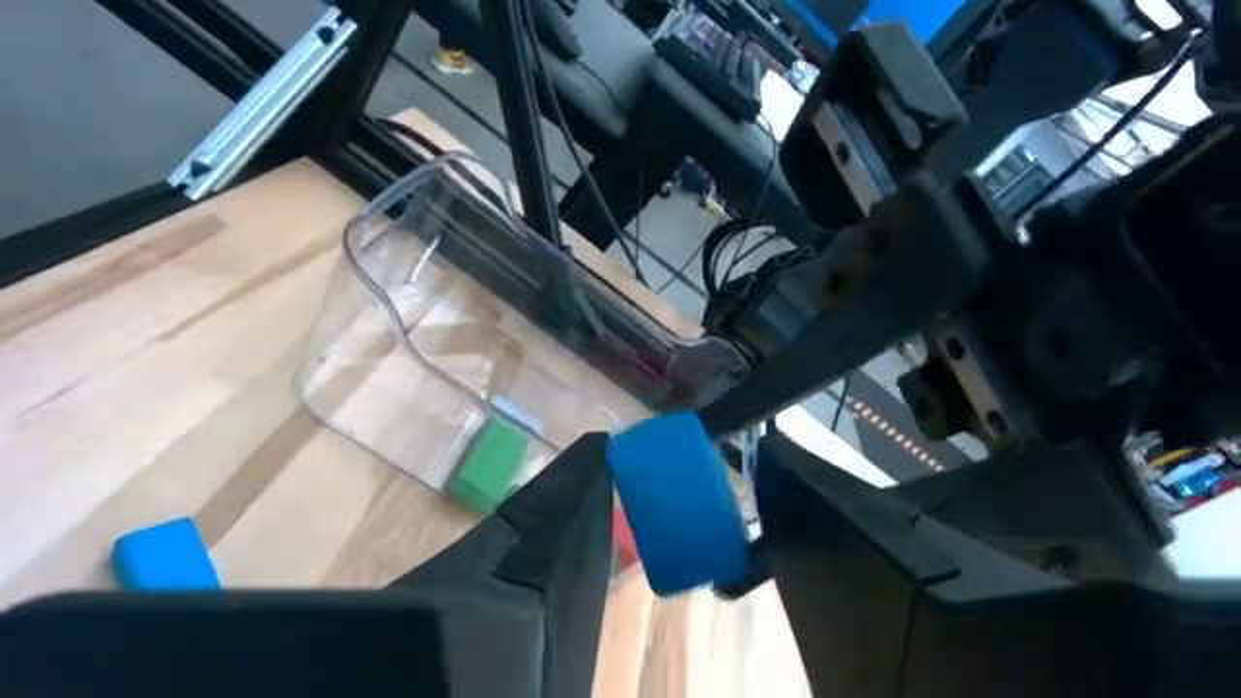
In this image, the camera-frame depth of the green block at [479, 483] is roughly 14 in.
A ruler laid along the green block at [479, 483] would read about 2 in.
